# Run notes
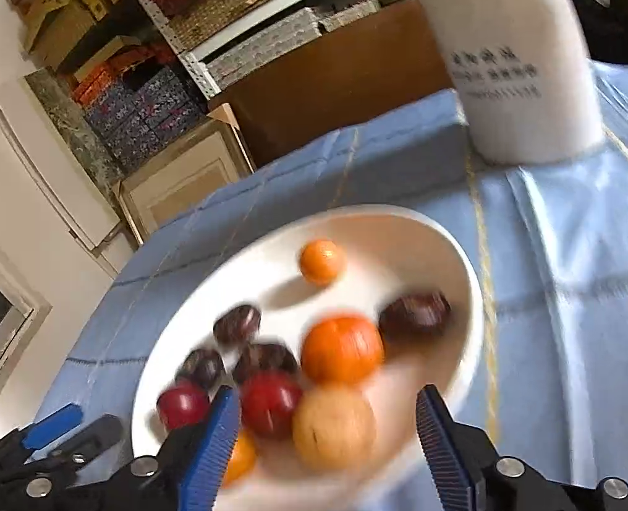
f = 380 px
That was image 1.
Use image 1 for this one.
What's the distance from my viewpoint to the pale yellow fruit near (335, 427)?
6.4 in.

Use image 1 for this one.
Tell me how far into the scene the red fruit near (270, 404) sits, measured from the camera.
7.5 in.

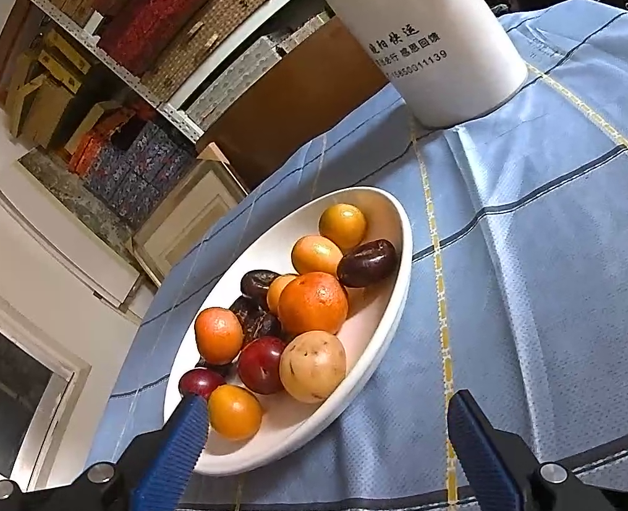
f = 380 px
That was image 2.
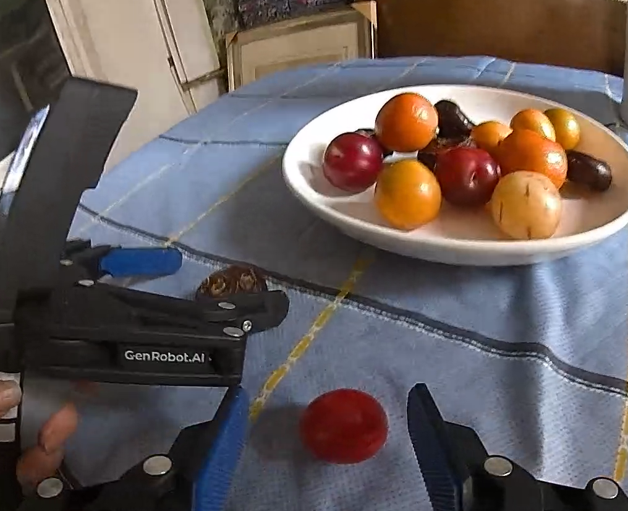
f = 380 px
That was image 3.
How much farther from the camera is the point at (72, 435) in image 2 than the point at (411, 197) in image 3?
33.9 in.

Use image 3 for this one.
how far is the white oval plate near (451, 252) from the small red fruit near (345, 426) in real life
3.5 in.

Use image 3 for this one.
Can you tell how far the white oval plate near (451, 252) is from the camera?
6.3 in.

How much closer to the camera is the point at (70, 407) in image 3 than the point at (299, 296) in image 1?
7.4 in.

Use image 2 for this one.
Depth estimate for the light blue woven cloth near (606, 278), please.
5.7 in.

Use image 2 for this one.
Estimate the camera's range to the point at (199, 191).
52.8 in.

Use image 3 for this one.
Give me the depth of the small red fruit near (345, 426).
4.7 in.

